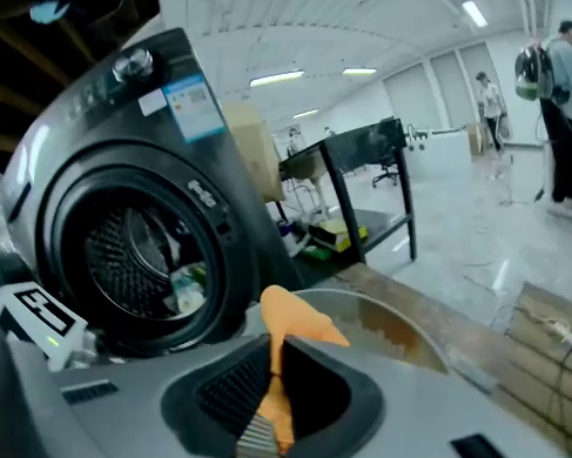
Seen from the camera, the spot at pixel (328, 100) lies at a depth of 423.6 cm.
The depth of the spot at pixel (316, 184) exceeds that of the dark washing machine at (136, 123) by 92.6 cm.
From the dark washing machine at (136, 123) to the spot at pixel (269, 99) it is 454.0 cm.
From where the picture was taken, the spot at pixel (438, 327) is about 36.9 cm away.
Of the spot at pixel (344, 105) and the spot at pixel (367, 222), the camera is closer to the spot at pixel (367, 222).
